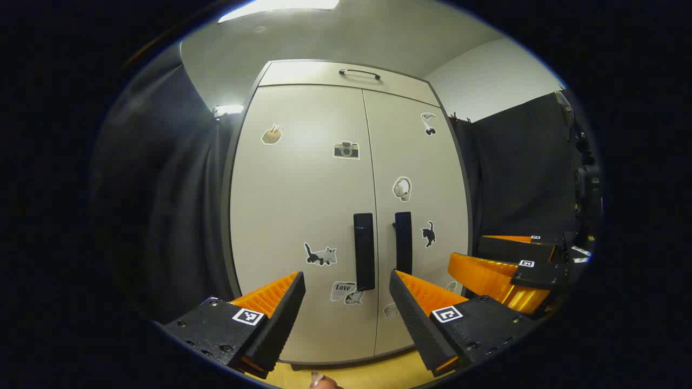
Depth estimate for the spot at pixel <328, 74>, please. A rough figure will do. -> 0.34 m.
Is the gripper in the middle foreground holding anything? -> No, its jaws are open with nothing between them.
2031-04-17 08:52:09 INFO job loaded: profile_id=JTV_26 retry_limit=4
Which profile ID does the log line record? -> JTV_26
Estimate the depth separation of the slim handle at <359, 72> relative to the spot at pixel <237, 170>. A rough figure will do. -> 0.10 m.
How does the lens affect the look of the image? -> Fisheye distortion with dark, rounded edges.
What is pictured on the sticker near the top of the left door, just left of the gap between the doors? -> It is a sticker of a camera.
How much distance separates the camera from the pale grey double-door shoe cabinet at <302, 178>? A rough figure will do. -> 0.28 m.
